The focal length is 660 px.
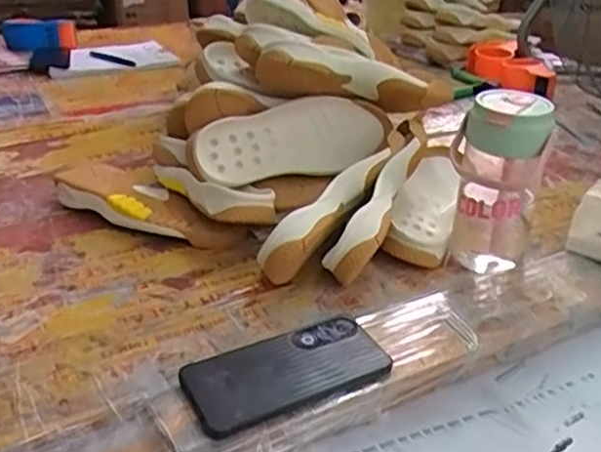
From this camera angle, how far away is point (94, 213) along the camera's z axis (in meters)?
0.80

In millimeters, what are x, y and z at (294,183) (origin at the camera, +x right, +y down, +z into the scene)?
(-8, -52, 802)

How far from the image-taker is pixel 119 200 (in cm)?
77.1

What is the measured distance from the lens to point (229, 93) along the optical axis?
786 millimetres

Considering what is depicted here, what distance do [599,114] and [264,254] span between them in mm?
830

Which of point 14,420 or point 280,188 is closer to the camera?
point 14,420

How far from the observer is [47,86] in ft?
4.20

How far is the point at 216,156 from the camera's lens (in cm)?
77.5

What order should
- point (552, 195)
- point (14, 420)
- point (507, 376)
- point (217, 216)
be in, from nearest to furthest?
1. point (14, 420)
2. point (507, 376)
3. point (217, 216)
4. point (552, 195)

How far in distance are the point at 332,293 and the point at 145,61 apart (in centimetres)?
101.2

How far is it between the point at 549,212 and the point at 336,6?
45.4cm

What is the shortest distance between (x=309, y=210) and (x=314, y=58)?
0.20 m

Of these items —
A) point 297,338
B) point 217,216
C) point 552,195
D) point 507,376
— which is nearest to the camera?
point 297,338

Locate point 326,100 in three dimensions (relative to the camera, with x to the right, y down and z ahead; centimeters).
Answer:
(3.3, -15.9, 83.3)

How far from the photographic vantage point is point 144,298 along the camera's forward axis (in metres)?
0.66

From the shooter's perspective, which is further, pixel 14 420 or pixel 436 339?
pixel 436 339

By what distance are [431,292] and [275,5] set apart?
1.689 feet

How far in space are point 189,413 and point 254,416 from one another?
5.1 centimetres

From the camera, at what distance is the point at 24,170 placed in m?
0.93

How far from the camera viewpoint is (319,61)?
76.5 centimetres

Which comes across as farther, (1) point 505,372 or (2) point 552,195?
(2) point 552,195

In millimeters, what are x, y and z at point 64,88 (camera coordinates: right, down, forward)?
(-452, -264, 1270)

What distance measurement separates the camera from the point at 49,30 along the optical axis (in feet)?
5.17
